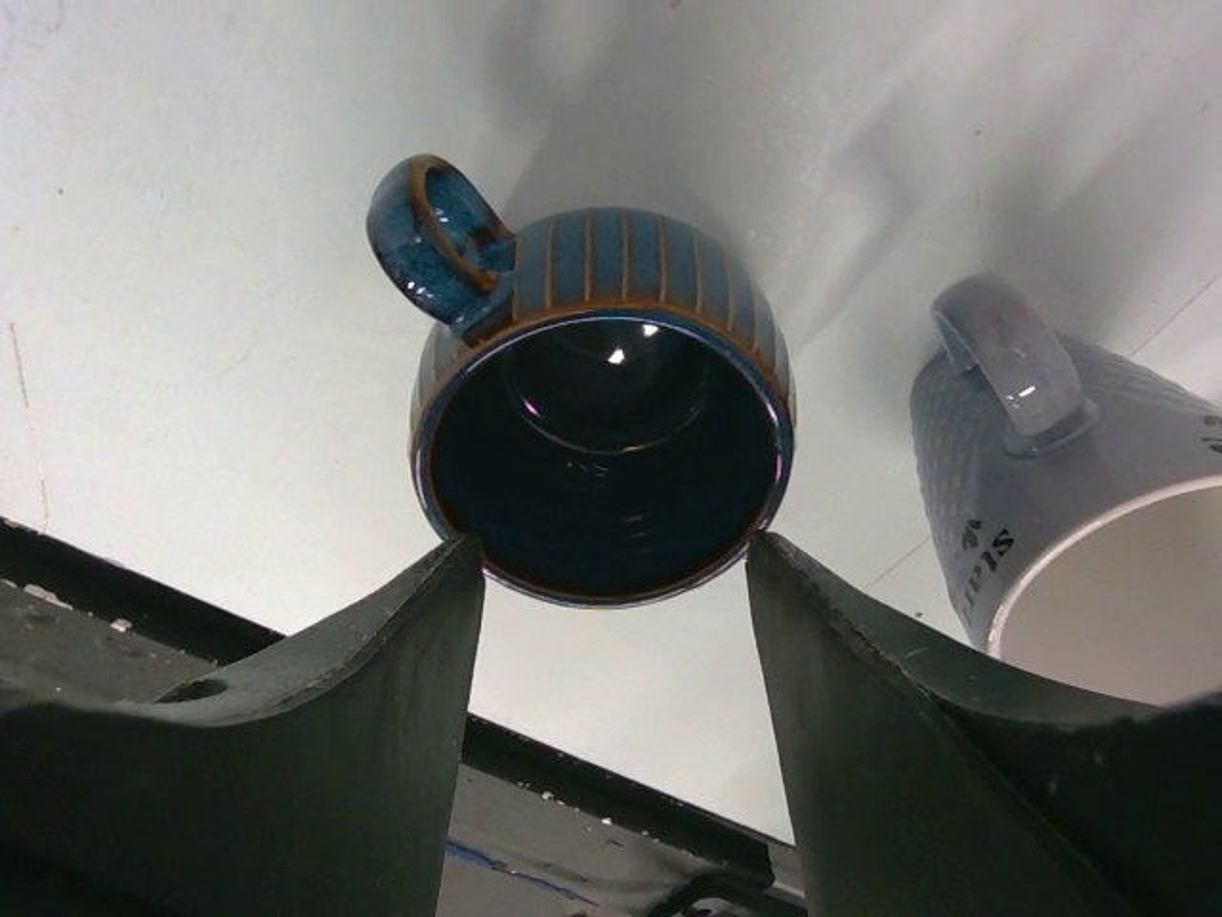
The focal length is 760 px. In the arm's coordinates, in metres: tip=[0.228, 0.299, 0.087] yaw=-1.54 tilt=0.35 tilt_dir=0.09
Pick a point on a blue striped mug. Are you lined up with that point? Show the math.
Blue striped mug: pixel (600, 411)
Where the gripper would land: (613, 391)
Error right in the image ≈ -0.003 m
Error up in the image ≈ -0.006 m
Image right, in the arm's axes = (cos(yaw), sin(yaw)) = (cos(-1.54), sin(-1.54)) = (0.031, -1.000)
Image up, in the arm's axes = (-sin(yaw), cos(yaw)) = (1.000, 0.031)
Move = error right × image right + error up × image up = -0.003 × (0.031, -1.000) + (-0.006) × (1.000, 0.031) = (-0.006, 0.003) m
Target = tip + move = (0.228, 0.299) + (-0.006, 0.003) = (0.222, 0.302) m
Distance to move = √((-0.006)² + 0.003²) = 0.007 m
Lined up (within 0.02 m)? 0.007 < 0.02, so yes
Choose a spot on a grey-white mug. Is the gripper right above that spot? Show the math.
Grey-white mug: pixel (1072, 516)
Where the gripper would land: (613, 391)
Error right in the image ≈ 0.082 m
Error up in the image ≈ 0.014 m, ignoring height (the point only appears below the landing spot because of the viewpoint)
Image right, in the arm's axes = (cos(yaw), sin(yaw)) = (cos(-1.54), sin(-1.54)) = (0.031, -1.000)
Image up, in the arm's axes = (-sin(yaw), cos(yaw)) = (1.000, 0.031)
Move = error right × image right + error up × image up = 0.082 × (0.031, -1.000) + 0.014 × (1.000, 0.031) = (0.017, -0.082) m
Target = tip + move = (0.228, 0.299) + (0.017, -0.082) = (0.245, 0.217) m
Distance to move = √(0.017² + (-0.082)²) = 0.084 m
Lined up (within 0.02 m)? 0.084 ≥ 0.02, so no
